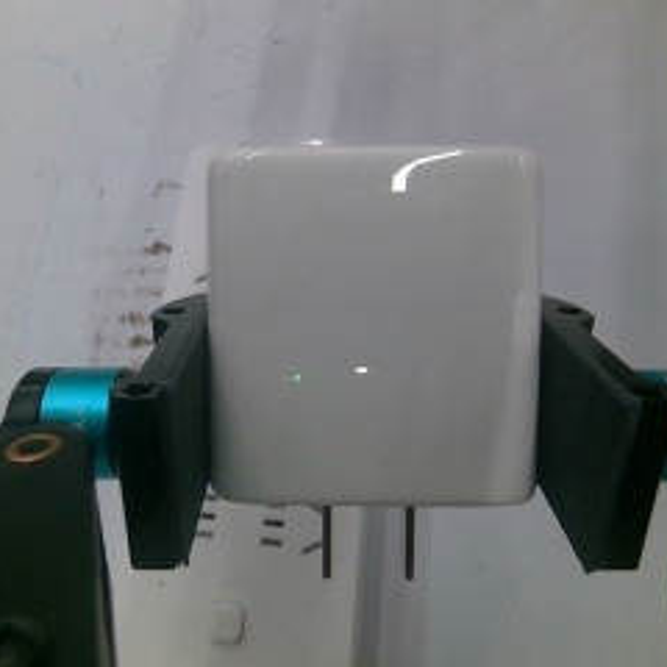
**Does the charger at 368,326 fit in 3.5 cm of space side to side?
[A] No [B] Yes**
A

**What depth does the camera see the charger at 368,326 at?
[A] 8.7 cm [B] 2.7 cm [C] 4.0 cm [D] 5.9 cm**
A

